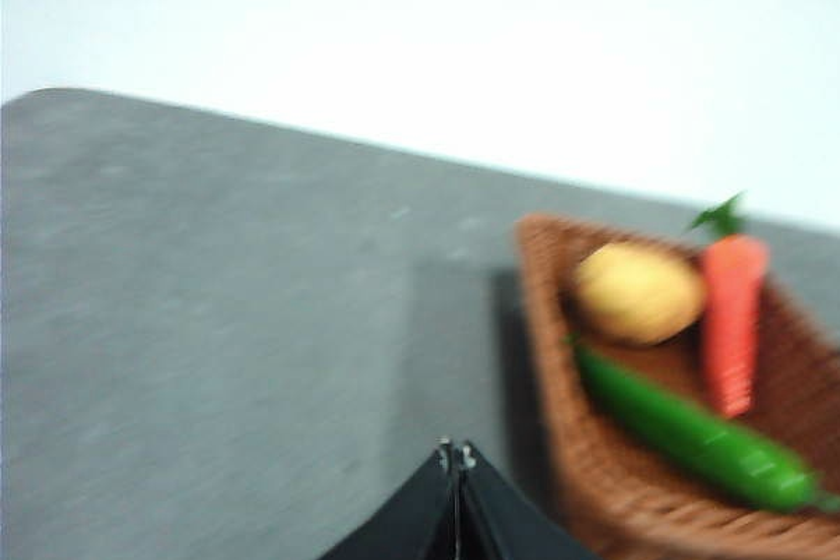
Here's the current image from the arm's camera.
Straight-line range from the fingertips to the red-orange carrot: 334 mm.
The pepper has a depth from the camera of 317 mm.
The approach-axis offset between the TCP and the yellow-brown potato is 265 mm.
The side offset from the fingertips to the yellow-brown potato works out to 115 mm right.
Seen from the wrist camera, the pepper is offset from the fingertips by 118 mm right.
